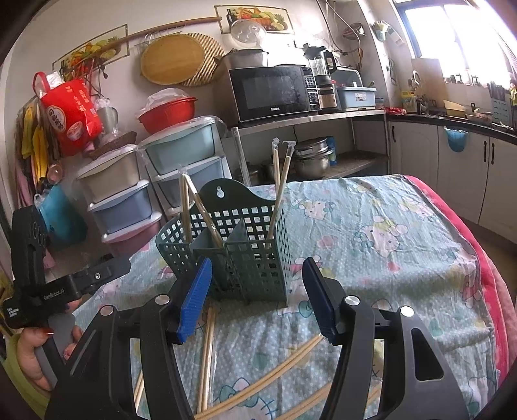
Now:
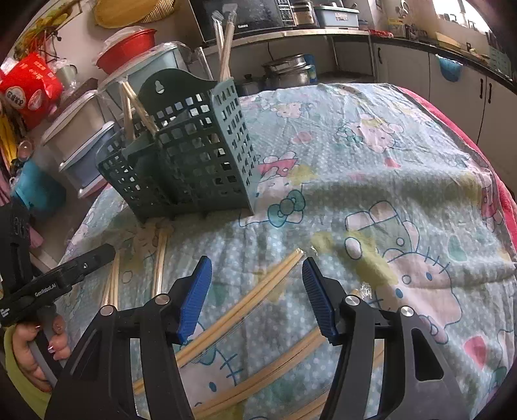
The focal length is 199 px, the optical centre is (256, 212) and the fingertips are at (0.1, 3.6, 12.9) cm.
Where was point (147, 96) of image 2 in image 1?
[207, 196]
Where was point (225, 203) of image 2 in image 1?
[266, 296]
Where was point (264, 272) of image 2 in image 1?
[295, 348]
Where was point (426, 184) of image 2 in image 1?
[417, 283]
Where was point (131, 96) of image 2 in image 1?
[192, 190]
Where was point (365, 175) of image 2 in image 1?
[371, 280]
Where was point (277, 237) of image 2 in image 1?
[305, 325]
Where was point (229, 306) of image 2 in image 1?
[269, 370]
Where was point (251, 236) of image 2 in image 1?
[286, 322]
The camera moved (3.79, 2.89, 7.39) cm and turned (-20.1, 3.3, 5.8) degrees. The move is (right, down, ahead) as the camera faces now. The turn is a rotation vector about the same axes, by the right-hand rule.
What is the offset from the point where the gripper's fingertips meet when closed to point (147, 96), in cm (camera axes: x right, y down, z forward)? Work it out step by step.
In image 1: (207, 196)
Lens distortion: too large to triangulate
Depth ~ 18.3 cm
Right of the camera ~ -13.2 cm
Down from the camera ~ -14.0 cm
From the fingertips = (right, down, depth) - fingertips = (-13.2, -14.0, 18.3) - (0.1, 3.6, 12.9) = (-13.3, -17.6, 5.4) cm
Between the fingers? no
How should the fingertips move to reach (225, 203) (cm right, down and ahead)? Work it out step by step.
In image 1: (266, 296)
Lens distortion: too large to triangulate
Depth ~ 20.4 cm
Right of the camera = (x - centre x) * depth / focal length = (225 - 256) * 20.4 / 199 = -3.2 cm
Down from the camera = (y - centre y) * depth / focal length = (203 - 212) * 20.4 / 199 = -0.9 cm
From the fingertips = (right, down, depth) - fingertips = (-3.2, -0.9, 20.4) - (0.1, 3.6, 12.9) = (-3.3, -4.5, 7.5) cm
Between the fingers? no
